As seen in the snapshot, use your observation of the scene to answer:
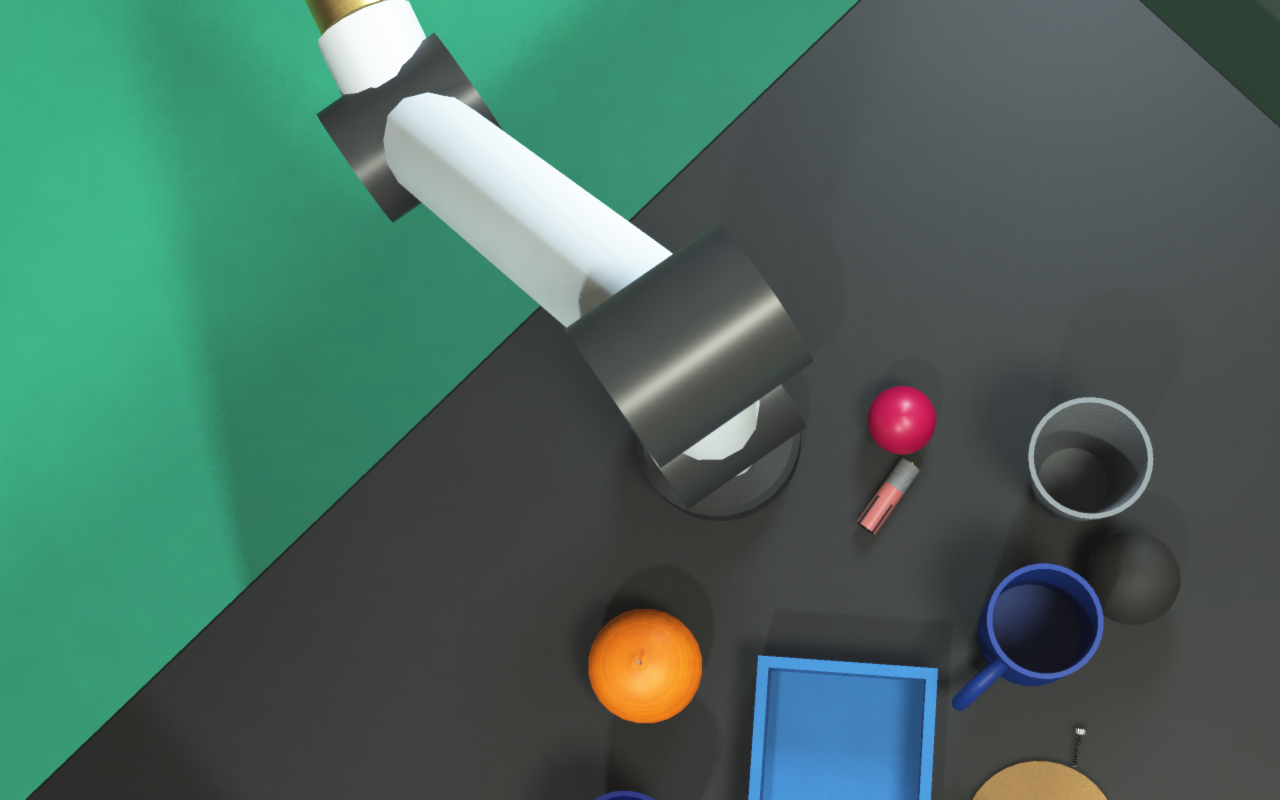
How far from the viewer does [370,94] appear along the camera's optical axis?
1248mm

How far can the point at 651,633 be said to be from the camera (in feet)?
4.24

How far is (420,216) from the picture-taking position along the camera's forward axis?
233.0 cm

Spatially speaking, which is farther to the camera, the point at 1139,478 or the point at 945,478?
the point at 945,478

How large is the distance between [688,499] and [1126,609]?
273 millimetres

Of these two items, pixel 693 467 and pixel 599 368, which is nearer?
pixel 599 368

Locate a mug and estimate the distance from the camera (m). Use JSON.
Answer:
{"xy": [1035, 630], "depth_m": 1.325}

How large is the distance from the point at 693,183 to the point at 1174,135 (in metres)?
0.31

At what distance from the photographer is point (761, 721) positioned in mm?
1292

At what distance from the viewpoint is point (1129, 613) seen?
50.43 inches

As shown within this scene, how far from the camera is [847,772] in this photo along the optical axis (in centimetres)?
132.3

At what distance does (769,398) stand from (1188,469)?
0.960 ft

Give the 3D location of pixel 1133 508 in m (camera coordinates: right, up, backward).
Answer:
(0.308, -0.068, -1.336)

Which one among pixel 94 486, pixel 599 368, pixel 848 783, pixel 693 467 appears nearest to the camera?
pixel 599 368

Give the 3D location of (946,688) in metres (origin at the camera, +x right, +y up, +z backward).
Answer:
(0.190, -0.179, -1.329)

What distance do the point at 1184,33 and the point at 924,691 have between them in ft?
2.03

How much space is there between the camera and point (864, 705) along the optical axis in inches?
52.32

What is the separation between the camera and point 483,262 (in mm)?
2314

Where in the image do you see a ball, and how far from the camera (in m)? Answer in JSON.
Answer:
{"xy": [901, 420], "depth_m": 1.317}
